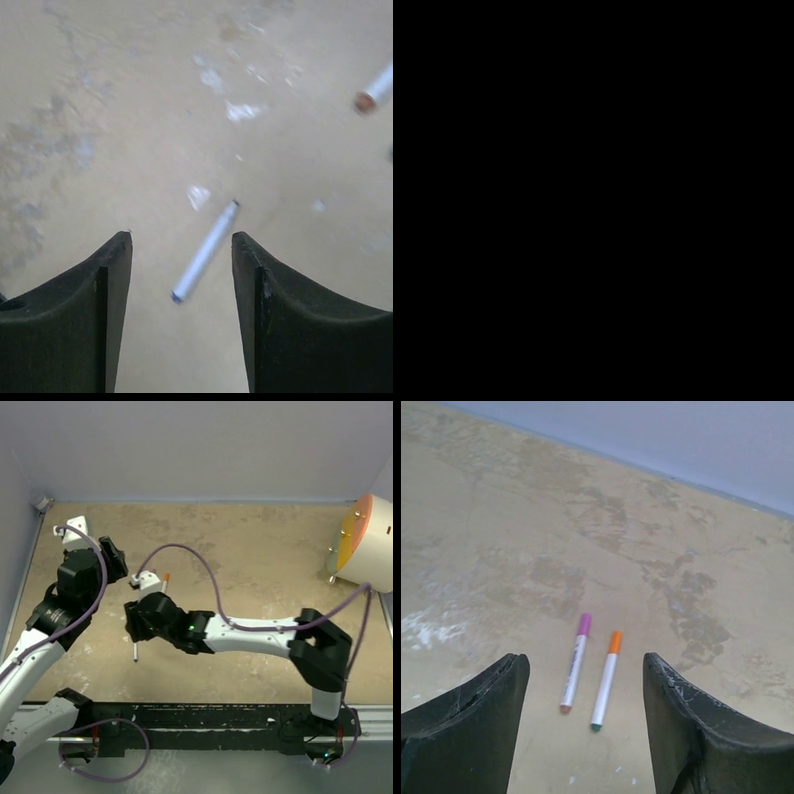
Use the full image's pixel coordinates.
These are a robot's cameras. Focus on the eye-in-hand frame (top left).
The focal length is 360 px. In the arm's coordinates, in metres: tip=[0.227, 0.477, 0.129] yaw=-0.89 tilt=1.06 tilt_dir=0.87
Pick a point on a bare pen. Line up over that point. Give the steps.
Bare pen: at (206, 250)
Going straight down, the gripper lands at: (233, 243)
Error right in the picture: about -0.019 m
Error up in the picture: about -0.005 m
Picture right, in the arm's axes = (cos(yaw), sin(yaw)) = (cos(-0.89), sin(-0.89)) = (0.629, -0.777)
Picture up, in the arm's axes = (-sin(yaw), cos(yaw)) = (0.777, 0.629)
Move = error right * picture right + error up * picture up = -0.019 * (0.629, -0.777) + (-0.005) * (0.777, 0.629) = (-0.016, 0.012) m
Goal = tip + move = (0.227, 0.477) + (-0.016, 0.012) = (0.211, 0.489) m
Length of the move = sqrt((-0.016)^2 + 0.012^2) = 0.02000 m
Lined up to begin with (within 0.02 m)? 0.02000 >= 0.02, so no
